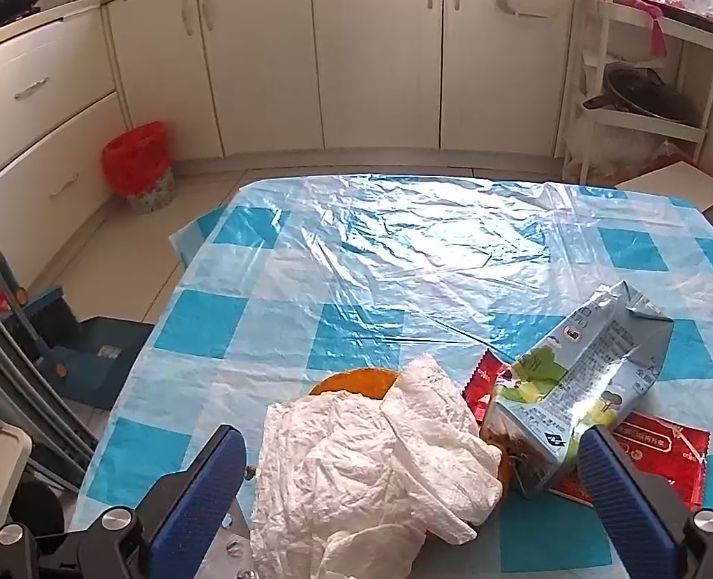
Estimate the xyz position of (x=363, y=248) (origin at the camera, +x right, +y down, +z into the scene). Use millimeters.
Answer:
(5, -33, 341)

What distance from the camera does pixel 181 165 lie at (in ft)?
4.799

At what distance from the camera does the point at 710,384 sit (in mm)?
206

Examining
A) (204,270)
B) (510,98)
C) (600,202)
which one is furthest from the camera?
(510,98)

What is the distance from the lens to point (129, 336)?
0.893 m

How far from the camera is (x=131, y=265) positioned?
112.7 centimetres

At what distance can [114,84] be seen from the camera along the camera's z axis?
49.10 inches

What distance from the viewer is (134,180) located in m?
1.247

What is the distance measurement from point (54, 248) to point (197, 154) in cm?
60.6

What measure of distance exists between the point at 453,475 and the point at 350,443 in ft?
0.151

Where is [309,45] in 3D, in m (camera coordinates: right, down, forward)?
(-0.158, -0.725, 1.135)

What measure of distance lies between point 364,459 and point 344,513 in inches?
0.93

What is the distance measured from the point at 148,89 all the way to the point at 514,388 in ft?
5.057

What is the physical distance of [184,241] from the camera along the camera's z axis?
519 mm

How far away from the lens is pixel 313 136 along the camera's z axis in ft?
4.412

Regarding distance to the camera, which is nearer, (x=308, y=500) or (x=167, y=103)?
(x=308, y=500)

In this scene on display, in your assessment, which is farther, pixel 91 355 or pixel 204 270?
pixel 91 355

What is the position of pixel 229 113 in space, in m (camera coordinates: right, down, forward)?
(-0.437, -0.587, 1.318)

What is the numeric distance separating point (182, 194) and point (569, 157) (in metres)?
1.254

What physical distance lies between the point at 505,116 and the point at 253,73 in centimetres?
79.0

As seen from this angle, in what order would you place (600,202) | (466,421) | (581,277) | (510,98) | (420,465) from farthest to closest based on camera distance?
(510,98), (600,202), (581,277), (466,421), (420,465)

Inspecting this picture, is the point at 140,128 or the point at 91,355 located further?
the point at 140,128

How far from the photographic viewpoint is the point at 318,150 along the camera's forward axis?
137.4 cm
